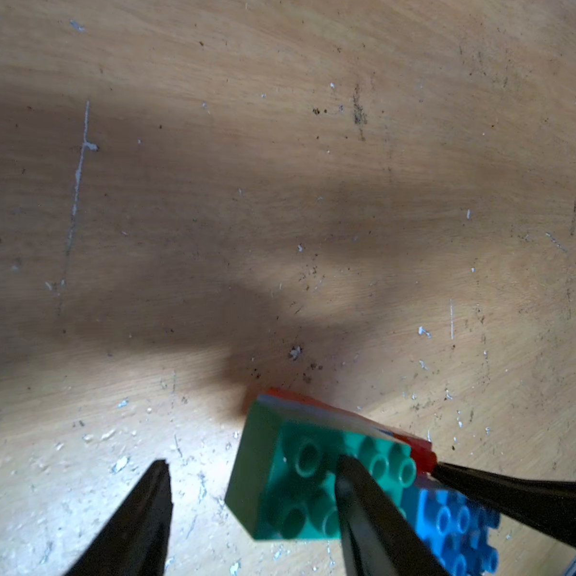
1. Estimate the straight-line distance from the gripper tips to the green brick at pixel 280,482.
0.4 inches.
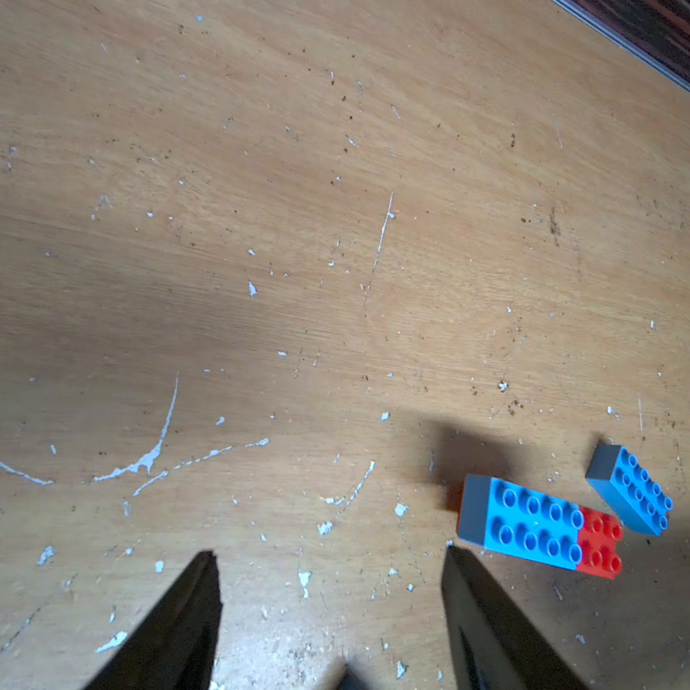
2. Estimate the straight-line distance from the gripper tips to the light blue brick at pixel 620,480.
11.6 inches.
